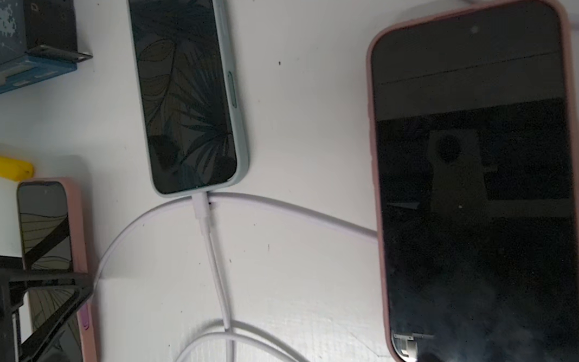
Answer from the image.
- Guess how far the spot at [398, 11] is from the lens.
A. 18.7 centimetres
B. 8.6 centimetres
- A.
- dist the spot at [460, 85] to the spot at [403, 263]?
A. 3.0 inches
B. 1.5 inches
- A.
